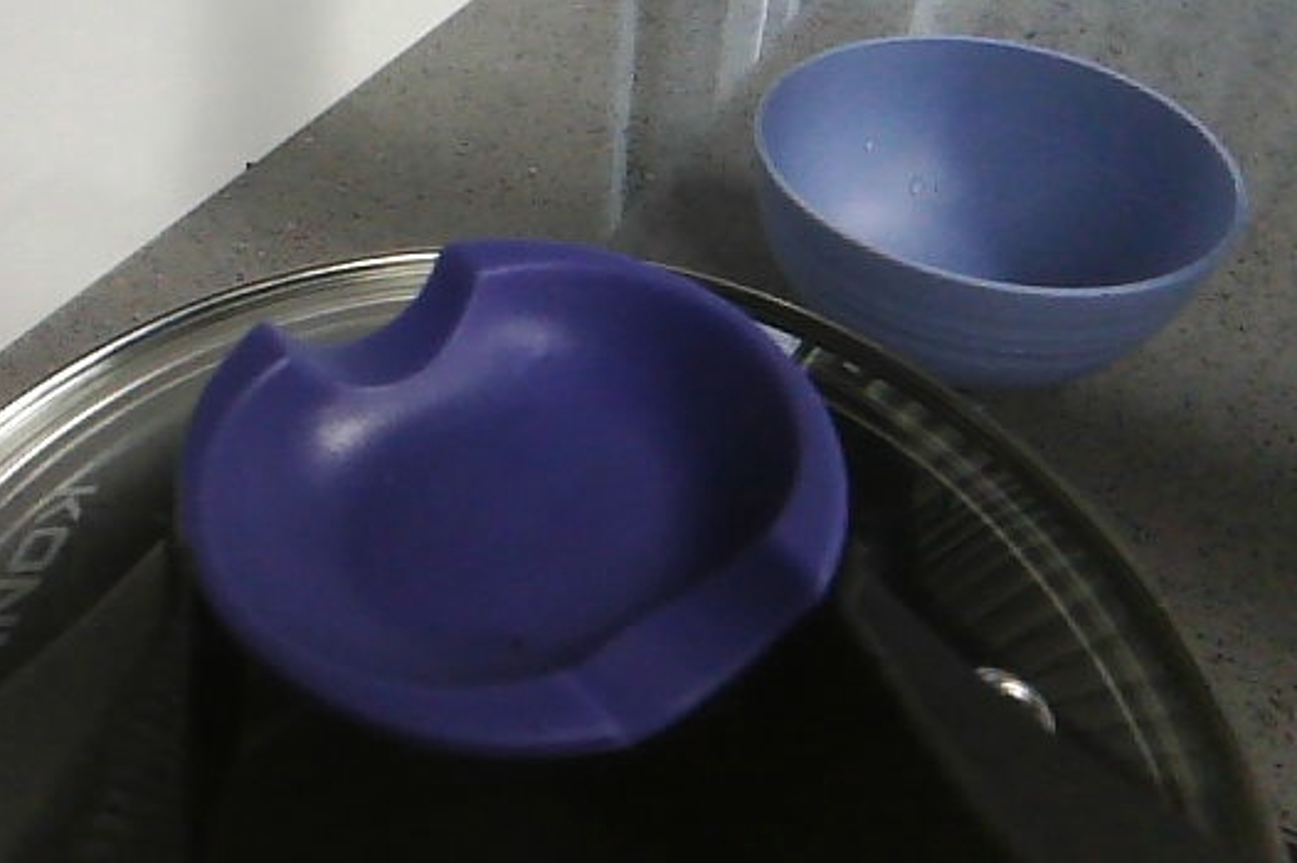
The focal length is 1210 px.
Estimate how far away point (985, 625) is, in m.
0.163
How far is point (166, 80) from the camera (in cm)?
43.7
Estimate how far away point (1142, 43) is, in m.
0.591
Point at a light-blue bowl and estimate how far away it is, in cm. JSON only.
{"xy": [992, 205], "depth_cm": 46.4}
